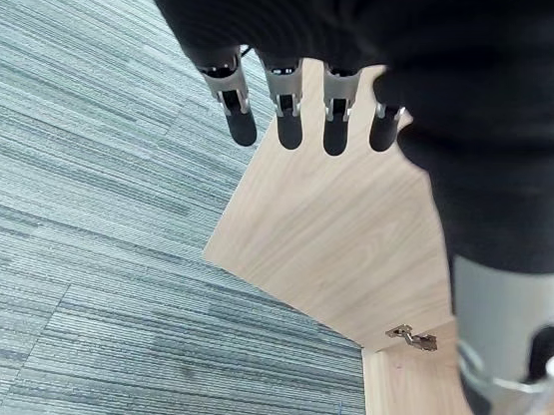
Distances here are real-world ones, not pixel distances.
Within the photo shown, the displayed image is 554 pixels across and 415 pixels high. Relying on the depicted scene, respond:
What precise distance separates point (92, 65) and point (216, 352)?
68.0cm

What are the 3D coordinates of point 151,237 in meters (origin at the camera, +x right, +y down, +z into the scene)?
(-0.211, 0.052, 0.545)

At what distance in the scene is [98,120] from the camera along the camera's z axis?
2.143 feet

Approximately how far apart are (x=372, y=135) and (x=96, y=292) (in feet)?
1.472

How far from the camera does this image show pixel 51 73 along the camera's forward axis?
674 mm

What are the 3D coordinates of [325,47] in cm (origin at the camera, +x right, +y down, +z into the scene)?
(1.2, -4.0, 7.8)

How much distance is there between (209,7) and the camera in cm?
7.2

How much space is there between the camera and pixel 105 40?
0.817m

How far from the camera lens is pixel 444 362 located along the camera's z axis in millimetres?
575

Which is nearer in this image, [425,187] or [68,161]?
[425,187]

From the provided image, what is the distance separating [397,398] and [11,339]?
0.554m

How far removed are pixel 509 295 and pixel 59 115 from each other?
74.3 cm

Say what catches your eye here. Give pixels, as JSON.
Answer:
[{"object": "metal hinge", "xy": [411, 339]}, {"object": "light wooden cabinet door", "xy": [344, 246]}]

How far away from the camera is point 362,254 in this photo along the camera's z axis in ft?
1.292

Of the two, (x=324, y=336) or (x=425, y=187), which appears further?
(x=324, y=336)

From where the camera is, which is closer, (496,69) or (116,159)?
(496,69)

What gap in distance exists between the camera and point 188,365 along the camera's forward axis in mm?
449

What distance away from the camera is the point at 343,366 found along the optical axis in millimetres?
555
